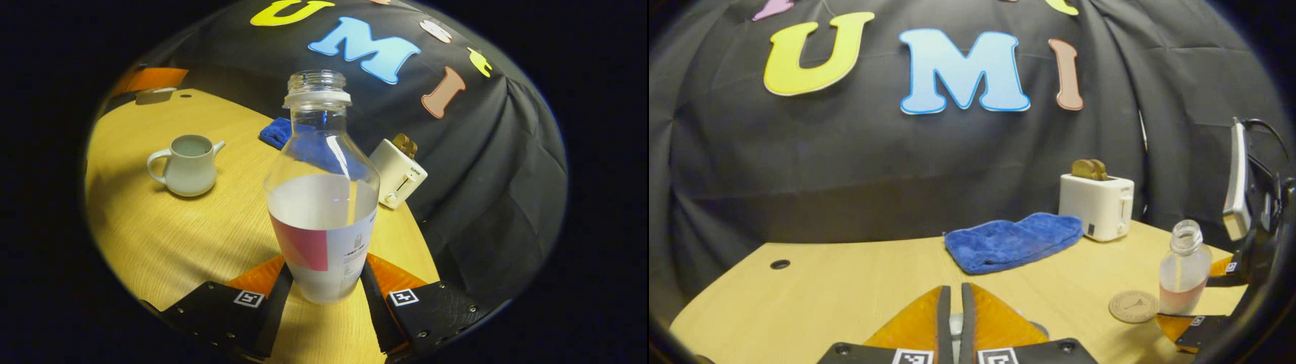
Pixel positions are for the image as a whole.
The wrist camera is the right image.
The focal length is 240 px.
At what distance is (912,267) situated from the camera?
1.557 feet

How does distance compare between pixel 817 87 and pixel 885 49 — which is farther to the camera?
pixel 885 49

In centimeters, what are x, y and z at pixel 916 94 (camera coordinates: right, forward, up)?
(-14.9, 57.5, 27.5)

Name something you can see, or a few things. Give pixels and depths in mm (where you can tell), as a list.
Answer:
- blue towel [1014, 241]: 543 mm
- bottle [1183, 267]
- lid [955, 325]
- white toaster [1097, 206]: 533 mm
- wooden table [838, 294]: 331 mm
- round coaster [1133, 305]

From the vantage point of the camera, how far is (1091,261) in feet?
1.474

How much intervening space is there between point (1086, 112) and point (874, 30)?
0.807 m

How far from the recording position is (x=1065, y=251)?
51.4 cm

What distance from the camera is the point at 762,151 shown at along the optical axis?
1.458ft

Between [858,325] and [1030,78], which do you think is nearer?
[858,325]

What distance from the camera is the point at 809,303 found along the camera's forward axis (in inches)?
11.22

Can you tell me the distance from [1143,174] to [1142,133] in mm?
192

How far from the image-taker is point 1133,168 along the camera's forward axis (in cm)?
78.1

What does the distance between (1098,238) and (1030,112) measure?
472 millimetres

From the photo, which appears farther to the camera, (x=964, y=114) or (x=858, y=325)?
(x=964, y=114)

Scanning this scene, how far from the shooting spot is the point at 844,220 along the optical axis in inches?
22.24

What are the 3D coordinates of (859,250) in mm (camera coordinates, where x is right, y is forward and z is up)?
(-301, 542, -210)

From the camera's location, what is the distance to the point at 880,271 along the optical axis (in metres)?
0.440

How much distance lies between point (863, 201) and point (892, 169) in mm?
132
